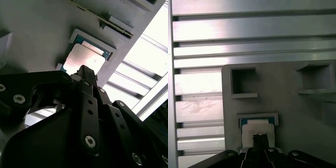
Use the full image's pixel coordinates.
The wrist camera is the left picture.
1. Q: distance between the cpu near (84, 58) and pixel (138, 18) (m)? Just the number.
0.076
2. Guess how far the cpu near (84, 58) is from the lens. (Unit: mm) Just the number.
170
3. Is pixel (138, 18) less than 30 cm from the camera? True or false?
true
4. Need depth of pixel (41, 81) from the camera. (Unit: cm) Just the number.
9.4
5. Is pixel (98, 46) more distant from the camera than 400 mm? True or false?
false
